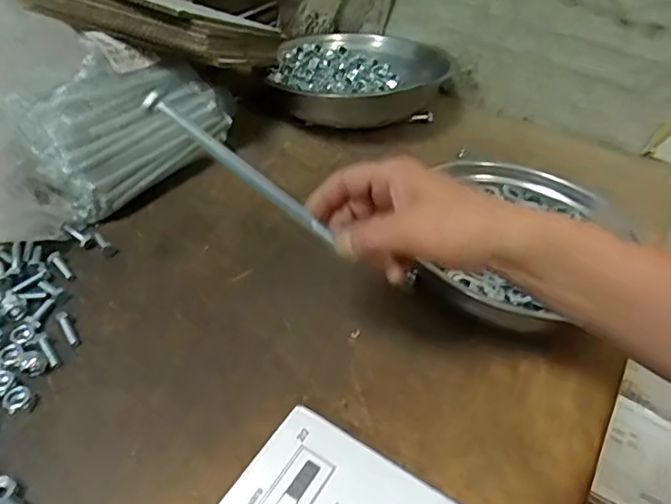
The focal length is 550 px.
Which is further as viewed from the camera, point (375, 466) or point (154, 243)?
point (154, 243)

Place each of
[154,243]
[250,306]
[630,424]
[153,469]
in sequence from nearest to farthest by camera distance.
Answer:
[153,469]
[250,306]
[154,243]
[630,424]

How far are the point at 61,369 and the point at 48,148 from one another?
21.5 centimetres

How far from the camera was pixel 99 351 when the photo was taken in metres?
0.432

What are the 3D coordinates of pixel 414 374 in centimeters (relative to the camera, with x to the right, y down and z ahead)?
(6.4, 9.8, 44.0)

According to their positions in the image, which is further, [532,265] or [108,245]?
[108,245]

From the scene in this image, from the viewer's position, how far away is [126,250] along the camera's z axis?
0.514m

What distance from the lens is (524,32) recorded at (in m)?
0.708

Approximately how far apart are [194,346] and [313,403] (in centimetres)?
11.3

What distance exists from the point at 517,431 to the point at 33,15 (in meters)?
0.601

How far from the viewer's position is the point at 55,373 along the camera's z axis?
16.22 inches

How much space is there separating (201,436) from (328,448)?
0.092 m

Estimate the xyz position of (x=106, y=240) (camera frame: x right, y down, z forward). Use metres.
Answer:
(-0.217, -0.011, 0.514)

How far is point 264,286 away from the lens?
48.5cm

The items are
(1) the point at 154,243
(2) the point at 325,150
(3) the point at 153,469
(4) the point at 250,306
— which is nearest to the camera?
(3) the point at 153,469

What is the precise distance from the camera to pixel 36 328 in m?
0.434

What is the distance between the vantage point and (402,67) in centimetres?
81.0

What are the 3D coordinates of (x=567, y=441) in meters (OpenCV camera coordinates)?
(0.168, 0.137, 0.400)

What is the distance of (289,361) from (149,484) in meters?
0.132

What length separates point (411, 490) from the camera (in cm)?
35.4

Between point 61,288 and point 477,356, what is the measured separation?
0.354m

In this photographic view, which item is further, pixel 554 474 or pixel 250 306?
pixel 250 306

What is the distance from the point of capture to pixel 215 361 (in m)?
0.436
